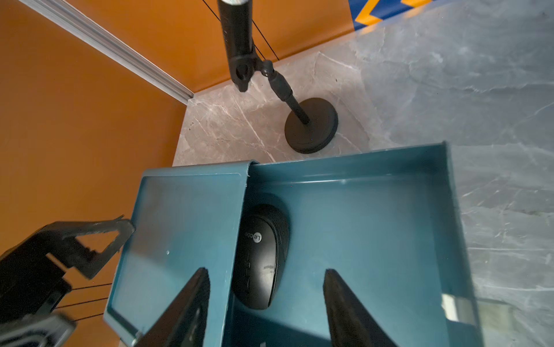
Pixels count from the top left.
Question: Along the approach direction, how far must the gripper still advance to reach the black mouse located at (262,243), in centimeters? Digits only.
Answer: 8.1

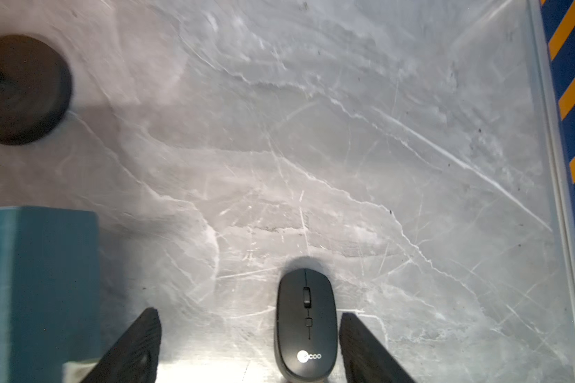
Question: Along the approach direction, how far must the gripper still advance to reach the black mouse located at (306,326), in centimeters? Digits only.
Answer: 8.1

